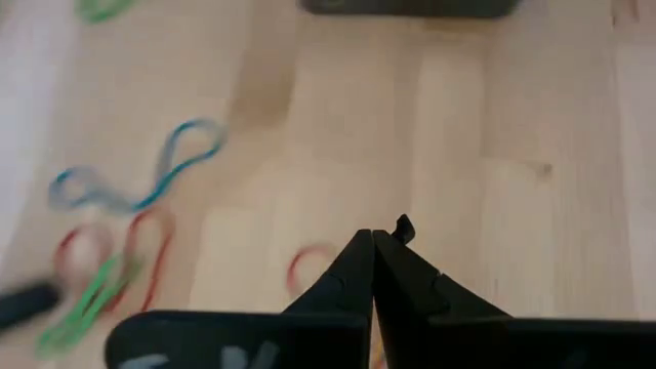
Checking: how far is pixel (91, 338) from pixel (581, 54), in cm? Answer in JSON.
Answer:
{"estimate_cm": 39.5}
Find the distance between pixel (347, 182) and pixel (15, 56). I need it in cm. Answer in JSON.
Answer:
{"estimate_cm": 29.2}
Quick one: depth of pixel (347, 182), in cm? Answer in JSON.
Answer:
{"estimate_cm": 23.0}
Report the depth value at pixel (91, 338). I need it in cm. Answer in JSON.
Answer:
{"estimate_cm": 21.6}
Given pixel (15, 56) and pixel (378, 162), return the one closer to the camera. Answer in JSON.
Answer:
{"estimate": "pixel (378, 162)"}
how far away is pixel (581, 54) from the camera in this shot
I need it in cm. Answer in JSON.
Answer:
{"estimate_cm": 24.1}
